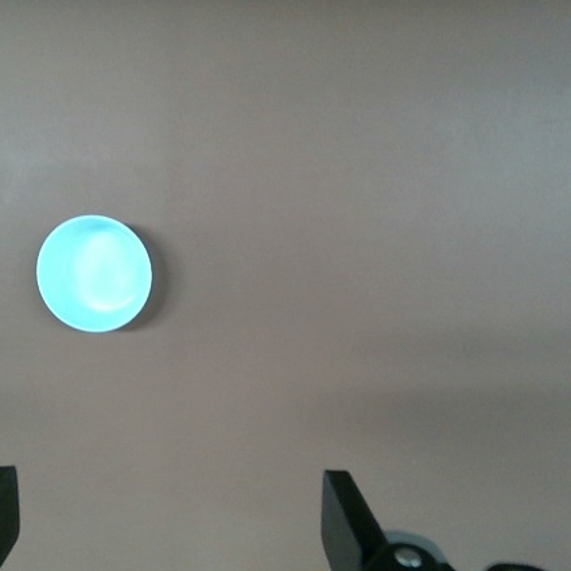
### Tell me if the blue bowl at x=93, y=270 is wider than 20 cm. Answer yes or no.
No.

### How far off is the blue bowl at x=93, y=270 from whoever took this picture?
About 57 cm.

